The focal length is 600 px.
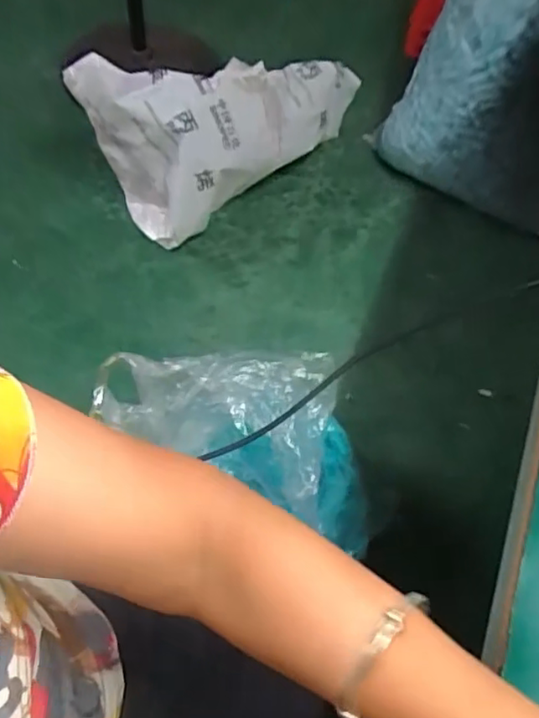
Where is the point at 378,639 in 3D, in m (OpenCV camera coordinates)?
(0.048, 0.125, 0.254)

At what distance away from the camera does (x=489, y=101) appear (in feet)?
4.169

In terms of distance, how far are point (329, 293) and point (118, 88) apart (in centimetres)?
59.0

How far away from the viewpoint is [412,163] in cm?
147.7

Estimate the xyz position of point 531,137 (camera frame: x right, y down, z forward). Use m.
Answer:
(0.530, -0.441, 1.291)

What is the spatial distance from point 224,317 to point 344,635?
1.122 meters

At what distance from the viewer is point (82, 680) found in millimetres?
379

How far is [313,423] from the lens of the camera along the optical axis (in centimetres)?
76.4

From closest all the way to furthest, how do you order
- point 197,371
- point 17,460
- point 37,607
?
1. point 17,460
2. point 37,607
3. point 197,371

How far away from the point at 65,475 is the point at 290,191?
1.372 meters

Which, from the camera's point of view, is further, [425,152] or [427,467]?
[425,152]

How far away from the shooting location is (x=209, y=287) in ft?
4.517

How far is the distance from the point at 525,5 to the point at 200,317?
2.701ft

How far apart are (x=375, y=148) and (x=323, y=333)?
51.3 cm

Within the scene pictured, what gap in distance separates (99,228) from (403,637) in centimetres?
135.1

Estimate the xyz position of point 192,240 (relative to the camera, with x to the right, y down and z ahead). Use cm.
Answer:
(-17.6, -26.1, 139.9)

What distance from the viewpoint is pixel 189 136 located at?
1.273 m

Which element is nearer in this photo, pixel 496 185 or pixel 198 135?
pixel 198 135

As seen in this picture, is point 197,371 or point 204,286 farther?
point 204,286

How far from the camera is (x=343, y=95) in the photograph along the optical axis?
148.4 centimetres

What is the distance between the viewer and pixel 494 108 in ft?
4.207

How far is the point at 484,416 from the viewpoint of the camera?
125.0 centimetres

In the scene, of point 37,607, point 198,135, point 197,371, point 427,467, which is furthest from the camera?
point 198,135
